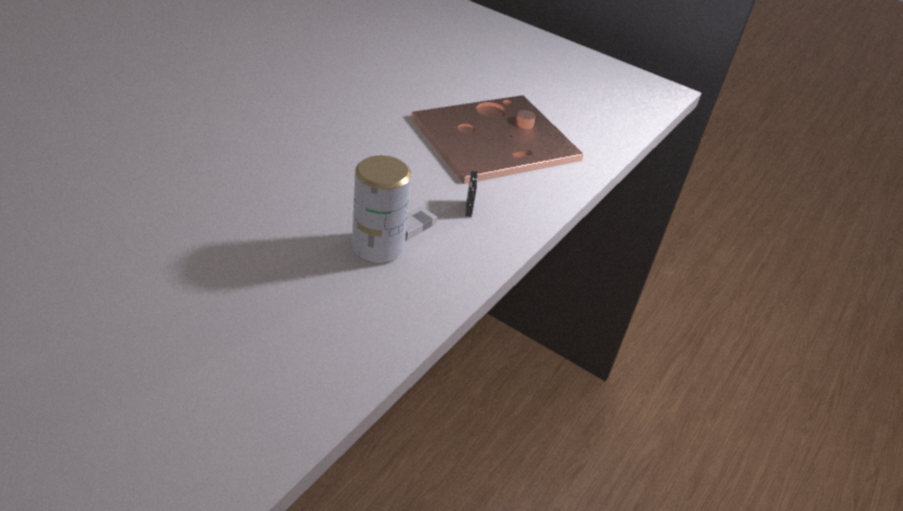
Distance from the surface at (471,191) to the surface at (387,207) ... 0.16 m
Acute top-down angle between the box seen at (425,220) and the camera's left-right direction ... 47°
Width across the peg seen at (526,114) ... 0.03 m
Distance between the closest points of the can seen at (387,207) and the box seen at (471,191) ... 0.11 m
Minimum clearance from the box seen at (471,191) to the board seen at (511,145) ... 0.04 m
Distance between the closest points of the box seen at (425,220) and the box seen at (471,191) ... 0.05 m
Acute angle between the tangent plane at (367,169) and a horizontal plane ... 0°
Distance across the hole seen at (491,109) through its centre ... 0.05 m
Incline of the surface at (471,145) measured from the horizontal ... 0°
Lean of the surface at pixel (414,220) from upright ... 89°
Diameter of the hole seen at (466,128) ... 0.03 m
